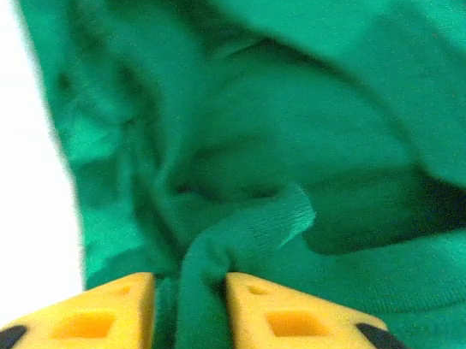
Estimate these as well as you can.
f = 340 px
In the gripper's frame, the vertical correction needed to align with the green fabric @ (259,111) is 0.038 m up.
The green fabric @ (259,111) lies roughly 0.062 m from the fingertips.
